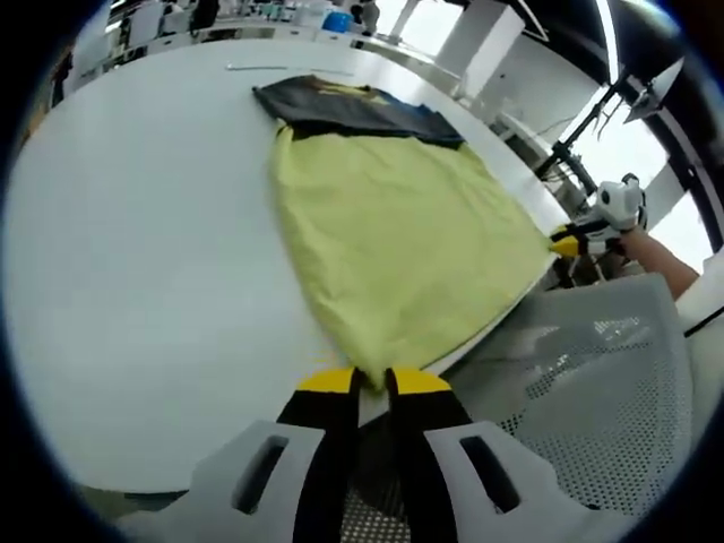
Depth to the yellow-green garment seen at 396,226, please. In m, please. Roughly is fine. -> 0.19 meters.
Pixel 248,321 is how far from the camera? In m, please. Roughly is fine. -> 0.11 meters.
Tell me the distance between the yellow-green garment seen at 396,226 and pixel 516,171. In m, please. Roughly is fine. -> 0.46 meters.
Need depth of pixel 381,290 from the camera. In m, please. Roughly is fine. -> 0.15 meters.
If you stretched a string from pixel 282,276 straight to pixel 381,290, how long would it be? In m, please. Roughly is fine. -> 0.06 meters.
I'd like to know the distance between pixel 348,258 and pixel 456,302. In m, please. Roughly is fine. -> 0.09 meters.
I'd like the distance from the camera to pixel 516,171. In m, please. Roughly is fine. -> 0.46 meters.
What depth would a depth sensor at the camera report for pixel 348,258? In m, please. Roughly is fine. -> 0.16 meters.
